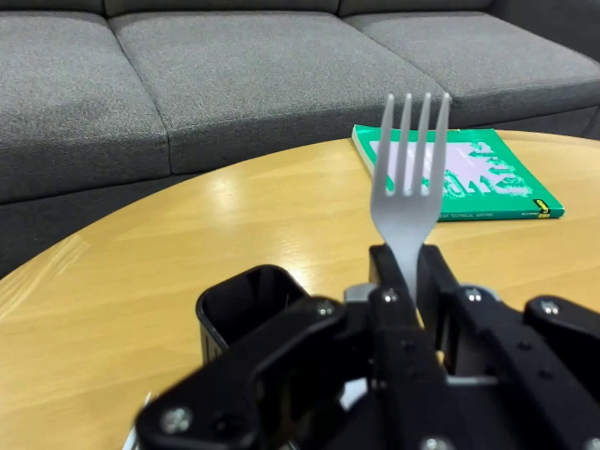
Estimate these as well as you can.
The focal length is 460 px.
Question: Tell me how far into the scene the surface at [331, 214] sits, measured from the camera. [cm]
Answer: 54.3 cm.

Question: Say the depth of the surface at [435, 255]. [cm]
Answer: 15.5 cm.

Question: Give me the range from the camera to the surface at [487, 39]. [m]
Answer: 1.546 m.

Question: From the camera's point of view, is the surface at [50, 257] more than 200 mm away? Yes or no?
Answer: Yes.

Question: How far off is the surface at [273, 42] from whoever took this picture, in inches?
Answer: 47.9 in.

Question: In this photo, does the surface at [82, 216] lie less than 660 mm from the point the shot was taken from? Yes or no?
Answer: No.

